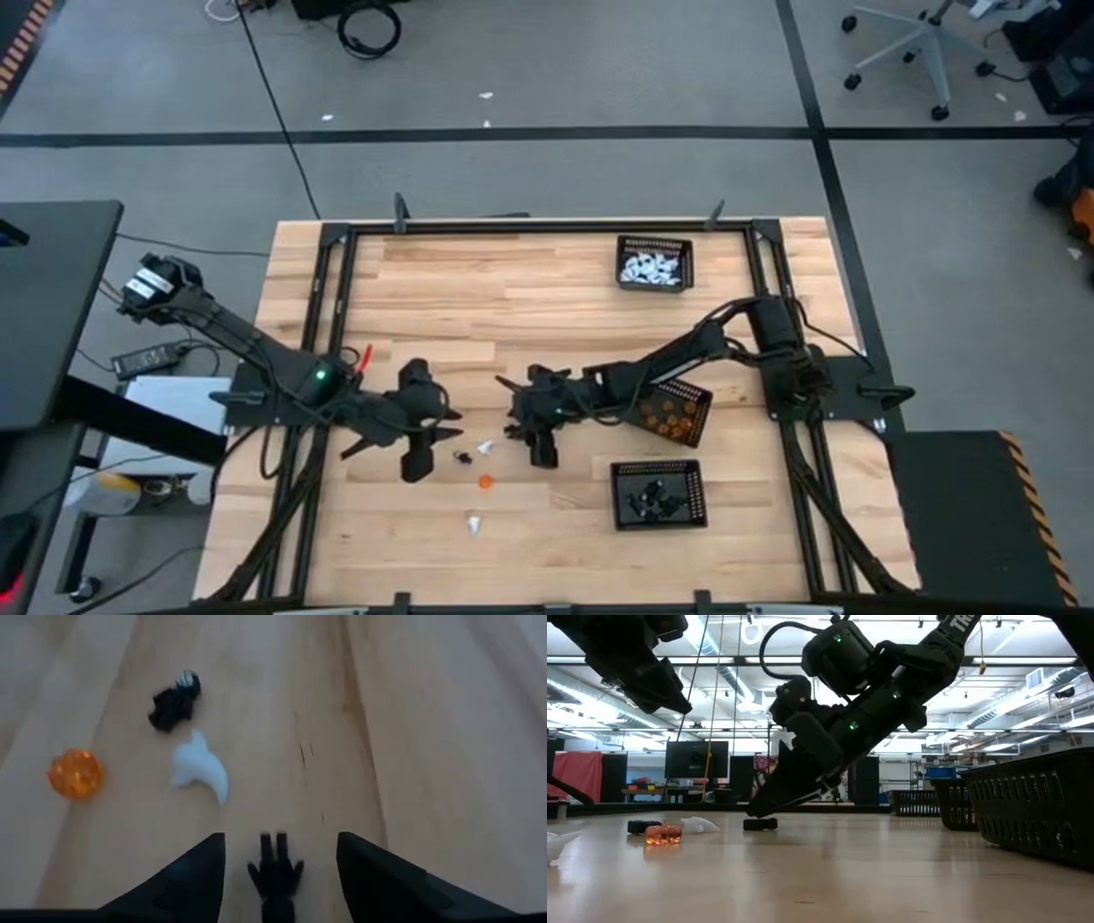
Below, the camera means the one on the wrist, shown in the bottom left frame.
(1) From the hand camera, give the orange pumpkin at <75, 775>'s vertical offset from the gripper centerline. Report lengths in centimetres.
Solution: Up: 1.2 centimetres.
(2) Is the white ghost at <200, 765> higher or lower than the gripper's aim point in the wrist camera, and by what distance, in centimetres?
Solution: Up: 1.6 centimetres.
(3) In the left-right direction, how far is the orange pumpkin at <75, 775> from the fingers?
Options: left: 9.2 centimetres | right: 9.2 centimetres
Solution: left: 9.2 centimetres
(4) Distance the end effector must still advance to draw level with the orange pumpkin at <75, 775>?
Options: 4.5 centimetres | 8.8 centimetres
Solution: 4.5 centimetres
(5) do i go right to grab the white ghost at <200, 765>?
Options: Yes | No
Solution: No
